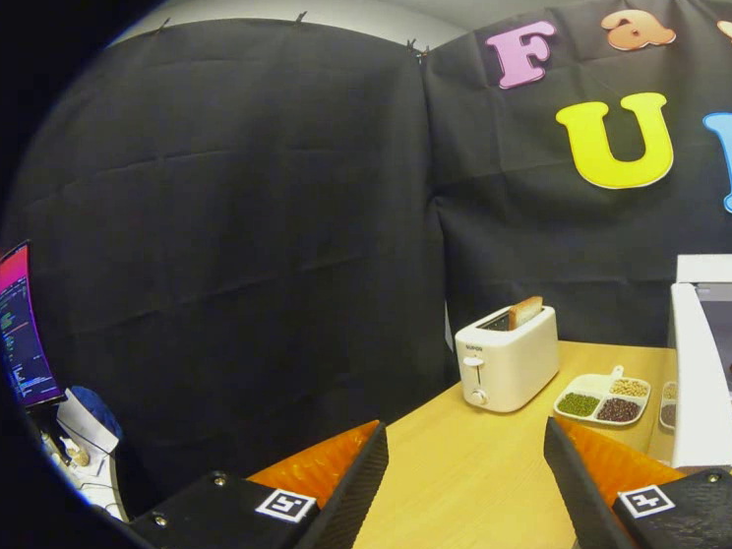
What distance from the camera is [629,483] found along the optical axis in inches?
2.09

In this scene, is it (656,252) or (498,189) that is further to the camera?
(498,189)

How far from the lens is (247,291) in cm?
68.0

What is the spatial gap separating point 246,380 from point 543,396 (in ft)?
2.023

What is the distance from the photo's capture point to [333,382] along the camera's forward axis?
2.520ft

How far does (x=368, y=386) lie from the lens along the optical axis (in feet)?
2.675

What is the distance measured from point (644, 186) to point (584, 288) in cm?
34.8

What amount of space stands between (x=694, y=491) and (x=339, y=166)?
872mm

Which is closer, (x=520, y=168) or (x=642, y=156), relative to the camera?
(x=642, y=156)

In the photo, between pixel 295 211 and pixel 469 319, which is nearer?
pixel 295 211

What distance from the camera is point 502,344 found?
0.414 metres

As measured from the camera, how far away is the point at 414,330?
2.975ft

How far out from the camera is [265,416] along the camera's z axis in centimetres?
67.1

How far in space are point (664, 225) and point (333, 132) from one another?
0.872 m

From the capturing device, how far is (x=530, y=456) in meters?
0.316

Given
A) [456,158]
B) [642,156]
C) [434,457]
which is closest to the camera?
[434,457]

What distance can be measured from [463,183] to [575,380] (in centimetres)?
70.8

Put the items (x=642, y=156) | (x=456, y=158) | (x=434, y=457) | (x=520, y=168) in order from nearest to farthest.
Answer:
(x=434, y=457) < (x=642, y=156) < (x=520, y=168) < (x=456, y=158)

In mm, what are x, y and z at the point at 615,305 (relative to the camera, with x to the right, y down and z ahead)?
(600, 80, 612)

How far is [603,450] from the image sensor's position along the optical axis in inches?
3.08

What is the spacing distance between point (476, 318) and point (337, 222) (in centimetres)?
53.4

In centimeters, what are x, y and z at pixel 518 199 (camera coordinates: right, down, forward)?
(40.8, -25.0, 79.9)

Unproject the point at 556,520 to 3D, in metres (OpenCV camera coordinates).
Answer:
(0.165, 0.291, 0.189)
